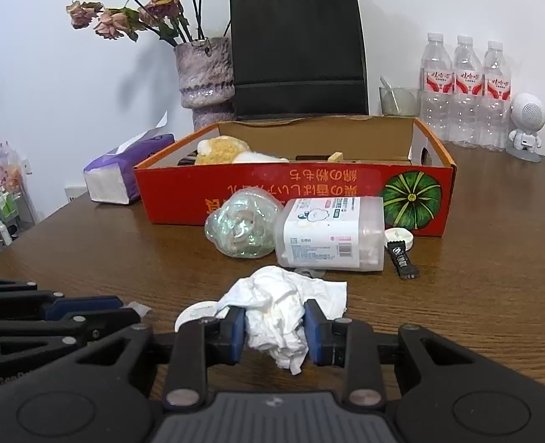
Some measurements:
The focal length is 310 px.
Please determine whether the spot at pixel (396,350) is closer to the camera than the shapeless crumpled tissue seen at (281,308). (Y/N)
Y.
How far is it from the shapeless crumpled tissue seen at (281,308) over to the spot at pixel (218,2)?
Measured point to point, the shapeless crumpled tissue seen at (281,308) and the spot at pixel (218,2) are 73.5 centimeters apart.
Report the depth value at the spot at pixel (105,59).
The estimated depth of the spot at pixel (105,59) from the camera is 78.3 centimeters.
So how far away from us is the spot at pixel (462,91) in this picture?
The camera is separated from the spot at pixel (462,91) by 46.8 centimeters.
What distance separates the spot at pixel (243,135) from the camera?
The distance from the camera to the spot at pixel (243,135) is 50.4 centimeters.
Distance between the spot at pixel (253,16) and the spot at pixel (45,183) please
Taking depth into account, the spot at pixel (253,16) and the spot at pixel (45,183) are 131.2 centimeters apart.
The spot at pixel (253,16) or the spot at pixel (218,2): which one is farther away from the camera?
Of the two, the spot at pixel (253,16) and the spot at pixel (218,2), the farther is the spot at pixel (218,2).
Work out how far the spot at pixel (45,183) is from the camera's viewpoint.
The range from the camera to the spot at pixel (45,183) is 122.3 centimeters.
